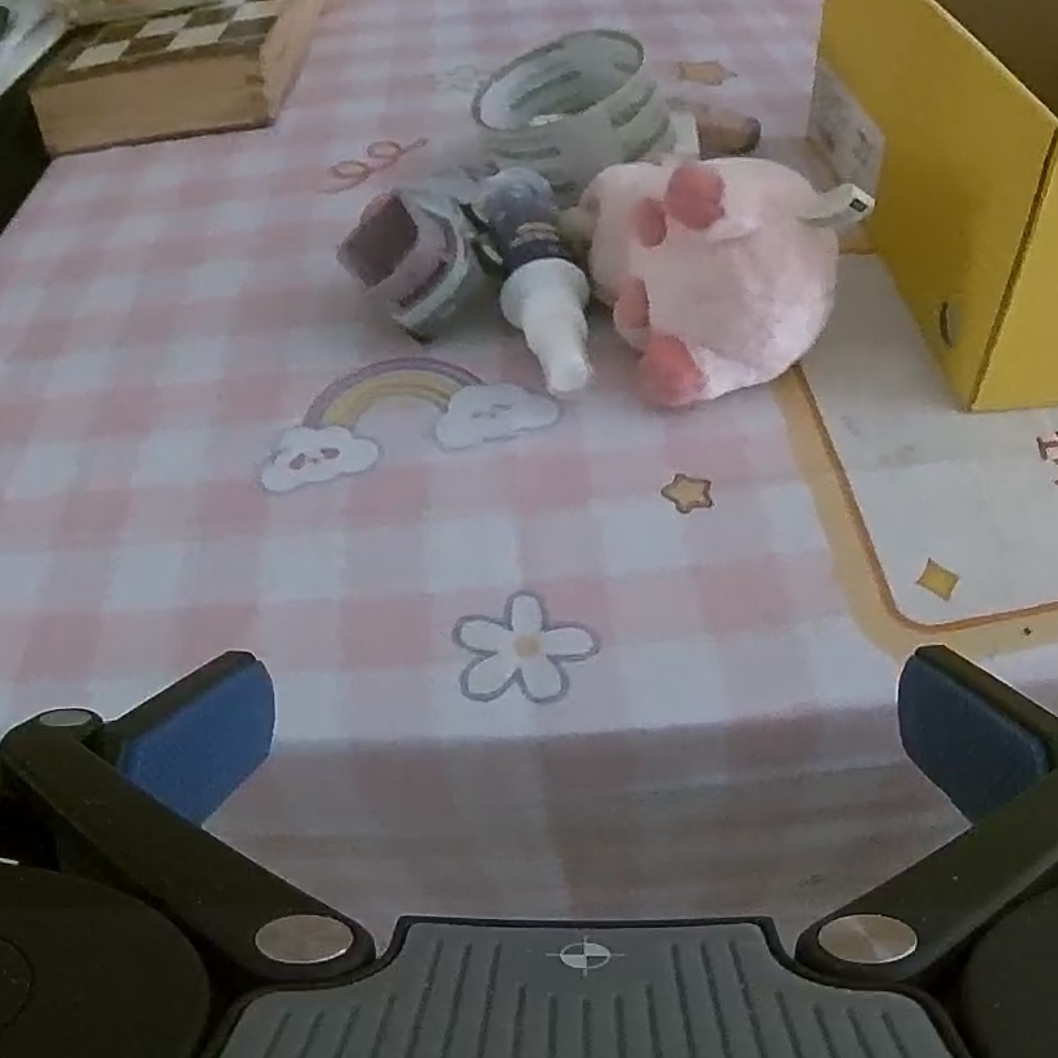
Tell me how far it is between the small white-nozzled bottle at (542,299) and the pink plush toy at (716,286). roughly 6.7 cm
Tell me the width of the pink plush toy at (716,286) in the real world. roughly 9.3 cm
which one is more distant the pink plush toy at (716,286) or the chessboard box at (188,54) the chessboard box
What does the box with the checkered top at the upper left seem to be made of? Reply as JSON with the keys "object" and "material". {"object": "box with checkered top", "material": "wood"}
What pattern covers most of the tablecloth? It has a pink and white checked pattern with small cartoon drawings on it.
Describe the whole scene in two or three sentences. A gripper with blue pads on its fingers faces a table where several small items are clustered together, including a pink plush toy, a small bottle with a white top and a pale green ribbed container. A yellow box stands on the right, and another box sits at the upper left. The gripper's fingers are open and nothing is between them.
